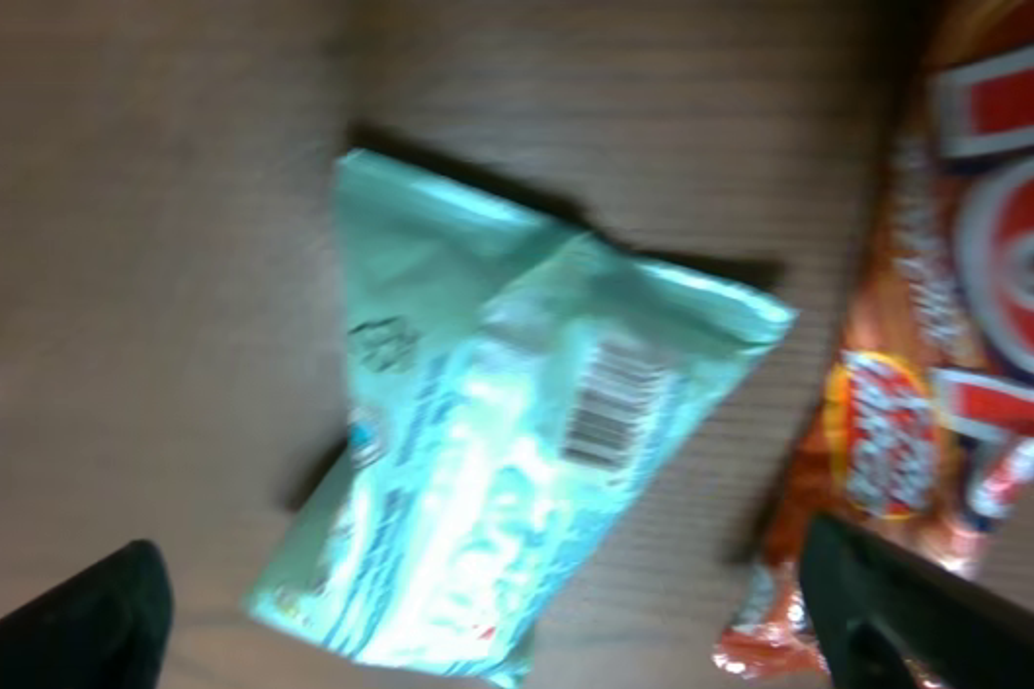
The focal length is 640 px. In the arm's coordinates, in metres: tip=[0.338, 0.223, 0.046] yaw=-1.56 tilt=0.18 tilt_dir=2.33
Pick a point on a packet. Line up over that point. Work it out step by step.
Packet: pixel (960, 393)
Going straight down, the gripper lands at: (486, 457)
Offset right in the image ≈ 0.077 m
Offset up in the image ≈ 0.020 m
Image right, in the arm's axes = (cos(yaw), sin(yaw)) = (cos(-1.56), sin(-1.56)) = (0.011, -1.000)
Image up, in the arm's axes = (-sin(yaw), cos(yaw)) = (1.000, 0.011)
Move = offset right × image right + offset up × image up = 0.077 × (0.011, -1.000) + 0.020 × (1.000, 0.011) = (0.021, -0.077) m
New position = tip + move = (0.338, 0.223) + (0.021, -0.077) = (0.359, 0.146) m
Distance to move = √(0.021² + (-0.077)²) = 0.080 m
Lined up before moving (within 0.02 m)? 0.080 ≥ 0.02, so no
